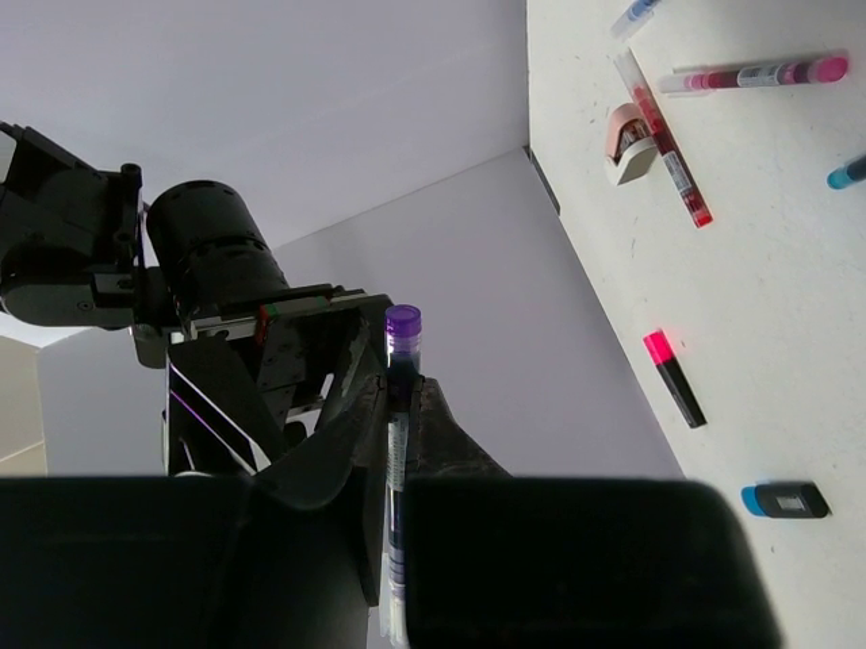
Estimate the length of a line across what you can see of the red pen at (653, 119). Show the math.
Real size ≈ 14.3 cm
Opposite edges: (622, 56), (706, 224)
Apparent size = sqrt((706 - 622)^2 + (224 - 56)^2) = 188 px
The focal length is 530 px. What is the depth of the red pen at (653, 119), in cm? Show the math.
Depth = focal length * real size / apparent size = 530 * 14.3 / 188 = 40.3 cm
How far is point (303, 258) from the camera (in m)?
0.915
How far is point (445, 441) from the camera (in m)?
0.095
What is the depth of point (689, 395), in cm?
53.8
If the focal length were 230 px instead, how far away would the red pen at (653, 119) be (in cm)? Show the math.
Depth = focal length * real size / apparent size = 230 * 14.3 / 188 = 17.5 cm
